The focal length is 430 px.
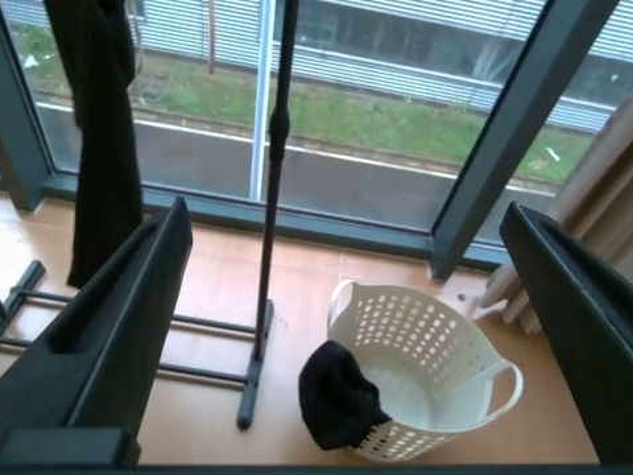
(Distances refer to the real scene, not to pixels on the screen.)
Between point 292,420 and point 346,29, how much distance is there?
1.074 meters

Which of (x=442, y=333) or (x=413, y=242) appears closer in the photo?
(x=442, y=333)

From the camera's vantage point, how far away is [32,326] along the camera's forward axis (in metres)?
1.197

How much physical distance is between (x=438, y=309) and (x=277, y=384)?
1.631ft

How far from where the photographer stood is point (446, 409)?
3.660 ft

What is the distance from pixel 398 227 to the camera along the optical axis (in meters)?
1.663

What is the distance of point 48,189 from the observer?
146.3 cm

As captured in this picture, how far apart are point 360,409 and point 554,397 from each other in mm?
800

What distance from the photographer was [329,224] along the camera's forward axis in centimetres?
161.1

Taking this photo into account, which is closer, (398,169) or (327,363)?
(327,363)

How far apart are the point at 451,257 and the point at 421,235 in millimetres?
176

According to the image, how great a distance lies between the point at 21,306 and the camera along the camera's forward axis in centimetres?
122.7

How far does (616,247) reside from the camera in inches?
48.43

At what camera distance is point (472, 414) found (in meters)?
0.995

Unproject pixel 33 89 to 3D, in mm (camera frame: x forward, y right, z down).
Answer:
(1315, -874, -459)

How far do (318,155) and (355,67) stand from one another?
33.9cm

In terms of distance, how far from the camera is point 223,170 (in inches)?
61.08

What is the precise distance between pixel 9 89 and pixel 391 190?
4.145ft

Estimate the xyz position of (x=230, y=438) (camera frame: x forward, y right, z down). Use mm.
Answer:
(1109, -223, 522)

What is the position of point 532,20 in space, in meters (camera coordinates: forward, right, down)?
(1.132, 0.572, -0.575)
